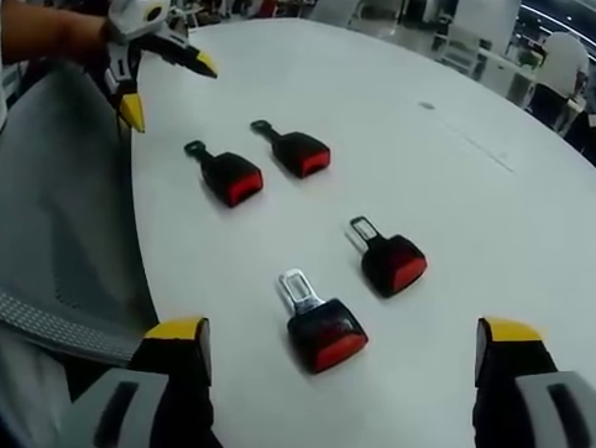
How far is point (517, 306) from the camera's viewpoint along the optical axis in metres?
0.218

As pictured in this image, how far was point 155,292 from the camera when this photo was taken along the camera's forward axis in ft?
0.728

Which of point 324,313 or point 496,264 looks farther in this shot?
point 496,264

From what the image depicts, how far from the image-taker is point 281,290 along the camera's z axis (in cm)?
23.6

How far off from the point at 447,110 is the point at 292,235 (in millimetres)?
614

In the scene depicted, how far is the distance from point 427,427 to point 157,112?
0.653 m

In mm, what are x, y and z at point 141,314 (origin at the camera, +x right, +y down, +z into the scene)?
(-159, 91, 218)

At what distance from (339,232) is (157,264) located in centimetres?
19.9

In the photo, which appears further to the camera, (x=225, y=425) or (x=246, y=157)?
(x=246, y=157)

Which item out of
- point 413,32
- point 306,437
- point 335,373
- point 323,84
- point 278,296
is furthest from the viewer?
point 413,32

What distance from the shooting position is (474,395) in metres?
0.160

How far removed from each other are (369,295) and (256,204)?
16.2 cm

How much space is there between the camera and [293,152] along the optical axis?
331 mm

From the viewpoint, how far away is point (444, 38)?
121.59 inches

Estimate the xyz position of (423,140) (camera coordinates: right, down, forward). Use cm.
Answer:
(24.3, -16.4, 45.4)

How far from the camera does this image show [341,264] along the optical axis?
258 mm

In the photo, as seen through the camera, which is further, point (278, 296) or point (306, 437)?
point (278, 296)

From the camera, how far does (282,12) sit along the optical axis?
11.615 ft

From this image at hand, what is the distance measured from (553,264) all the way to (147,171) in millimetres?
638

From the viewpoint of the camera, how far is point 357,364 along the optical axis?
0.191 metres

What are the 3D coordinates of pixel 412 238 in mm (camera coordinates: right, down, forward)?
(133, 18, 285)

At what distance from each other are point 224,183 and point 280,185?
0.077 meters

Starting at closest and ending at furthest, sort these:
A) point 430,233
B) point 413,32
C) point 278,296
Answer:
point 278,296
point 430,233
point 413,32
